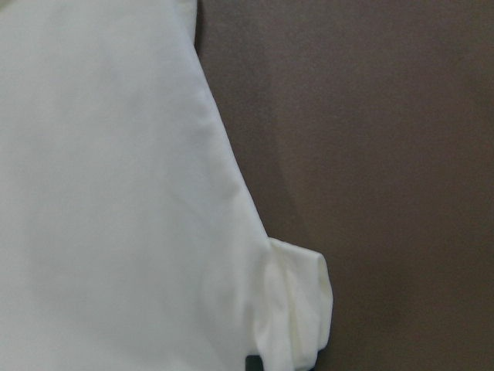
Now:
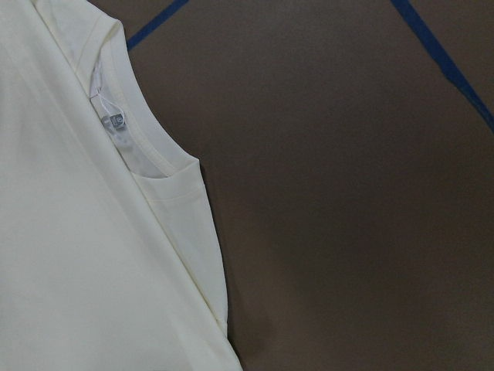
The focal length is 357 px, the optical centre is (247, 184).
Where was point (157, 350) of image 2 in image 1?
out of view
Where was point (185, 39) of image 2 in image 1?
out of view
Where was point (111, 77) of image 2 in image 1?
out of view
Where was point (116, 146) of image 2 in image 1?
out of view
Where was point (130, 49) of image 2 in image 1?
out of view
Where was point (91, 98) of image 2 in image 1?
out of view
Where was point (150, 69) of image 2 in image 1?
out of view
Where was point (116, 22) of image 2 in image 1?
out of view
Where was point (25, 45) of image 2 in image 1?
out of view
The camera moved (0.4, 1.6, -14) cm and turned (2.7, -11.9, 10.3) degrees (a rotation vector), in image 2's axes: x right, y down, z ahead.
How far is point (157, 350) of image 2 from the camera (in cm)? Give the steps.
In image 1: out of view, so can't triangulate
Depth ≈ 31.4 cm
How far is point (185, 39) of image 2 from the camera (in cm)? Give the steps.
In image 1: out of view, so can't triangulate
Depth ≈ 32.8 cm
